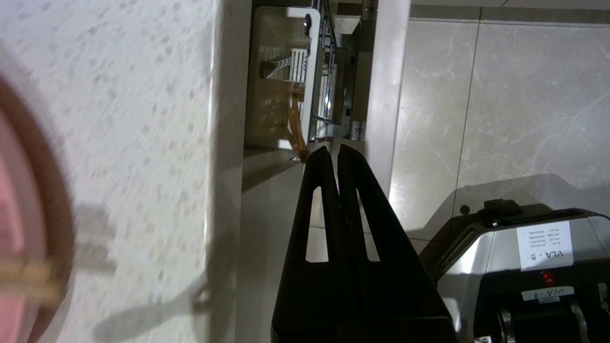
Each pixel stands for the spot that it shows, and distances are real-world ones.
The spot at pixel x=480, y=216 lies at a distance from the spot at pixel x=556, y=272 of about 0.227 meters.
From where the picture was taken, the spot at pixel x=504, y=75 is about 0.858 meters away.
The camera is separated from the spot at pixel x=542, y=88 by 0.846 meters.
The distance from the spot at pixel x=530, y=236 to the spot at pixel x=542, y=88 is 0.411 meters.
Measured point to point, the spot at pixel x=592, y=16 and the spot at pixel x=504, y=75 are 0.227 meters apart.
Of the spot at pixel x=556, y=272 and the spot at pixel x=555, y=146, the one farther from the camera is the spot at pixel x=555, y=146.
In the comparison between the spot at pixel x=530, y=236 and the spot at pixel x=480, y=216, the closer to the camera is the spot at pixel x=530, y=236.
